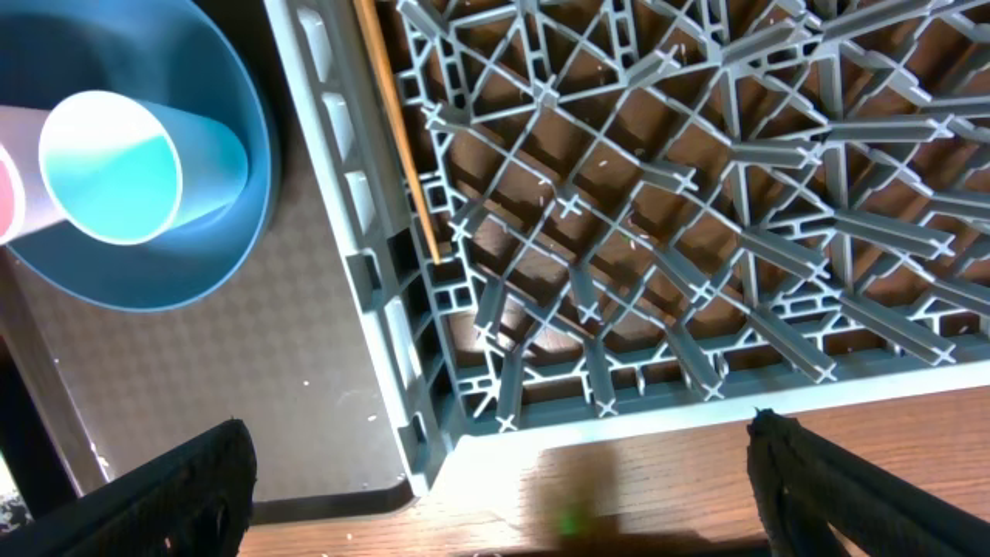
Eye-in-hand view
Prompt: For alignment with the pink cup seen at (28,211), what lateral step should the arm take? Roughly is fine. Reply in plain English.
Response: Probably 0.25 metres to the left.

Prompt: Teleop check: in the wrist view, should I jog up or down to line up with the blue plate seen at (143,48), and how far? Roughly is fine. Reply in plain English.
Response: Should be 0.07 metres up.

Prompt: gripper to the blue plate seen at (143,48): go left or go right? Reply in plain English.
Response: Going by the photo, left.

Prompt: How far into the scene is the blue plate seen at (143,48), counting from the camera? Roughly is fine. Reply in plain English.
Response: The depth is 0.32 metres.

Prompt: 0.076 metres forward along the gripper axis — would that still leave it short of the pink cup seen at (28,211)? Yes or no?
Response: yes

